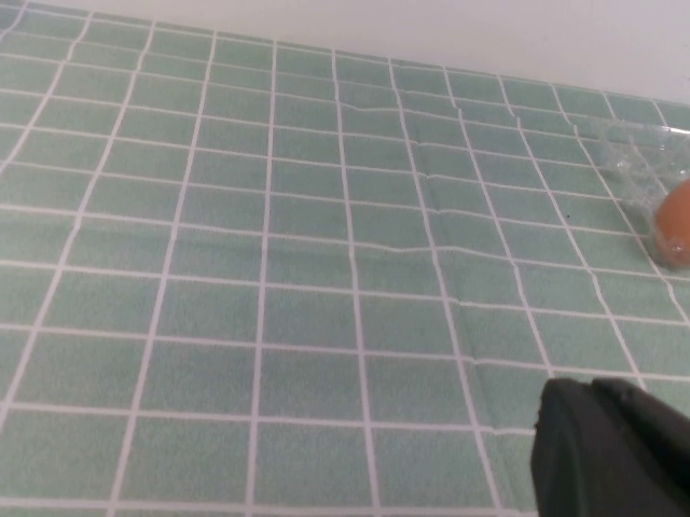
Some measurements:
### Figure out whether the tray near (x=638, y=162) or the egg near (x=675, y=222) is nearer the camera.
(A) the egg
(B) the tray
(A) the egg

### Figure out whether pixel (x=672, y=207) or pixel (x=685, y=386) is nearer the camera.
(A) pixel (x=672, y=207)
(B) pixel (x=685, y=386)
(B) pixel (x=685, y=386)

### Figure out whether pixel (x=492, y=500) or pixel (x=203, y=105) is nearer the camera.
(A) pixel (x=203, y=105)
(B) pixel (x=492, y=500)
(B) pixel (x=492, y=500)

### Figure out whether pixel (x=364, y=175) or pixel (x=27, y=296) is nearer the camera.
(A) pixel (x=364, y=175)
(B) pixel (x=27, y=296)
(B) pixel (x=27, y=296)

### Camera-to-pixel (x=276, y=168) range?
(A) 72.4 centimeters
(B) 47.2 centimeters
(B) 47.2 centimeters

